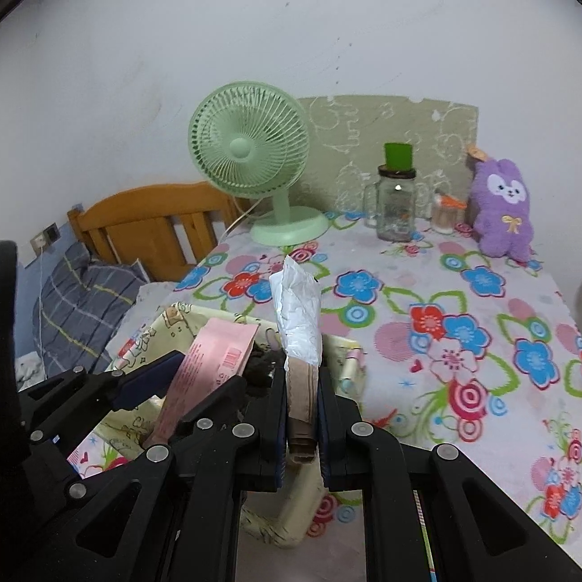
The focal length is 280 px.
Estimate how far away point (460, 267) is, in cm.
42.2
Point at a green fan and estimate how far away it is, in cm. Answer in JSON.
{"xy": [248, 140], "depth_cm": 37.0}
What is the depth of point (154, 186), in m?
0.708
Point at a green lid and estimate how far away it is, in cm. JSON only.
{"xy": [397, 154], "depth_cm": 40.8}
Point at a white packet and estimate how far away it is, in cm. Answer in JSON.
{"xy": [296, 289], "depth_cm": 13.4}
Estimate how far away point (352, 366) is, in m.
0.190
